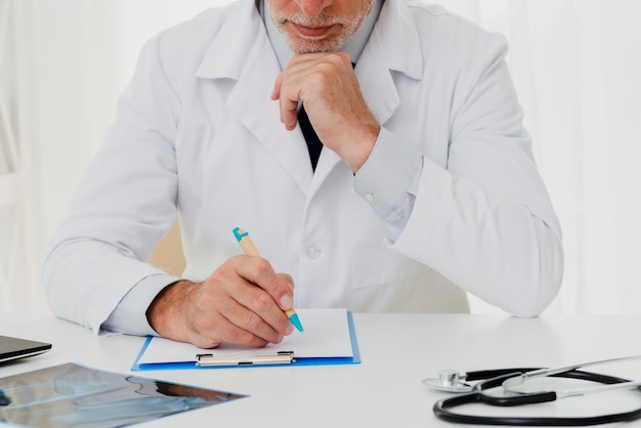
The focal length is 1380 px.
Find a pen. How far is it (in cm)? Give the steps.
Position in the image: (255, 253)
Opposite edges: (236, 227), (302, 331)
Size in the image = √((302 − 236)² + (331 − 227)²) = 123 px
True size ≈ 14.8 cm
Depth = focal length × true size ÷ size in the image = 1380 × 14.8 ÷ 123 = 166.0 cm
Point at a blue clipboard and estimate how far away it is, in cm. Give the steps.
Position in the image: (260, 360)
Opposite edges: (131, 367), (358, 350)
Size in the image = √((358 − 131)² + (367 − 350)²) = 228 px
True size ≈ 25.4 cm
Depth = focal length × true size ÷ size in the image = 1380 × 25.4 ÷ 228 = 153.7 cm
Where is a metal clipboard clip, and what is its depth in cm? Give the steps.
Position in the image: (245, 358)
Opposite edges: (196, 359), (293, 357)
Size in the image = √((293 − 196)² + (359 − 357)²) = 97 px
True size ≈ 10.9 cm
Depth = focal length × true size ÷ size in the image = 1380 × 10.9 ÷ 97 = 155.1 cm
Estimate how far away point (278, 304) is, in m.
1.588
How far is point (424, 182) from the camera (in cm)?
175.6
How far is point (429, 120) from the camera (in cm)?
202.4
